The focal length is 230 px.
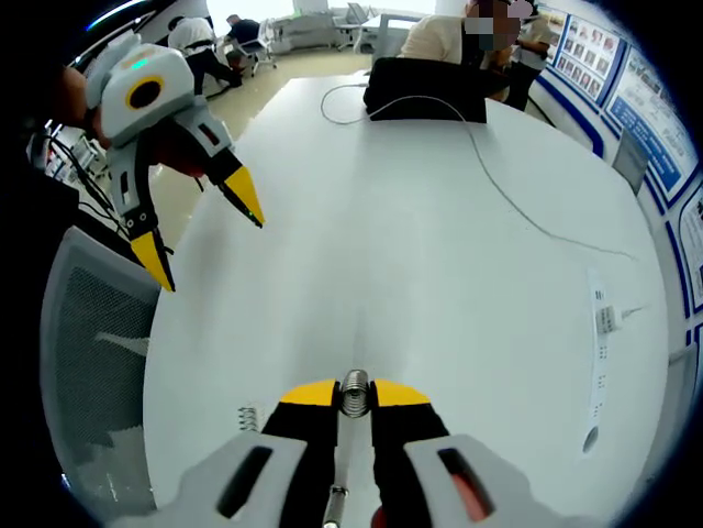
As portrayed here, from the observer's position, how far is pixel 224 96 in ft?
6.47

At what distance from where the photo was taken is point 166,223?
118.8 centimetres

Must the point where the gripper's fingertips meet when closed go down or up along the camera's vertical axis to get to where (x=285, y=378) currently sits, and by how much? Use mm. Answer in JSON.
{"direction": "down", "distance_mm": 31}

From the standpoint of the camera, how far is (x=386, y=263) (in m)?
0.22

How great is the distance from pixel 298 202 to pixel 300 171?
5.5 cm

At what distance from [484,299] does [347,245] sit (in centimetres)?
14.7

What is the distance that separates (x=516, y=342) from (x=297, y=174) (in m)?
0.32

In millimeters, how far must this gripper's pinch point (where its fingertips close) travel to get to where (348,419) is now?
76

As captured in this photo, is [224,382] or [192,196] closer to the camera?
[224,382]

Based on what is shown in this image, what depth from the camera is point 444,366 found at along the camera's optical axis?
18.1 cm

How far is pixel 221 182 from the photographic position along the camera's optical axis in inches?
5.44

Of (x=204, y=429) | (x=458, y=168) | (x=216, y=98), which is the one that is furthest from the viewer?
(x=216, y=98)

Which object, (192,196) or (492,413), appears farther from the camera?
(192,196)

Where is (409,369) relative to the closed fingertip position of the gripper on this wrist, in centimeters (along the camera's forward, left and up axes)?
(5.6, -4.1, -2.0)

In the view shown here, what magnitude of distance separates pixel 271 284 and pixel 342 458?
175 millimetres

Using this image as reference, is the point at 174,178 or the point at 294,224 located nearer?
the point at 294,224

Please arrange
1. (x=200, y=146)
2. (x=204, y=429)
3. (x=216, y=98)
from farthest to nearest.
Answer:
(x=216, y=98)
(x=204, y=429)
(x=200, y=146)

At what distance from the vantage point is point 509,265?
21.4 cm

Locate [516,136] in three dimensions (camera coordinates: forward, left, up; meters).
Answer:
(0.310, -0.313, 0.264)

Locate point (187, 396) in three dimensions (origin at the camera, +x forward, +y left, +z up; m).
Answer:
(0.168, 0.177, -0.130)

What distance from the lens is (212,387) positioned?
17.4cm

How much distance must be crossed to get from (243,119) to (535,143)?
228.3 centimetres

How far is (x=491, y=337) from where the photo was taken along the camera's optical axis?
187 mm

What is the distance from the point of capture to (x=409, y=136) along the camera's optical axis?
0.29 metres

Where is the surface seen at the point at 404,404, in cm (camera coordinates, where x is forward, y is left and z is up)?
(7.8, -1.9, -5.1)

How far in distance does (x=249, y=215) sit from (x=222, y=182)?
1.33 inches

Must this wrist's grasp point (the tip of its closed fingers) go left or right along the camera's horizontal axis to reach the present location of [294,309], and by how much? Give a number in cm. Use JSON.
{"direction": "left", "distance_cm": 6.0}
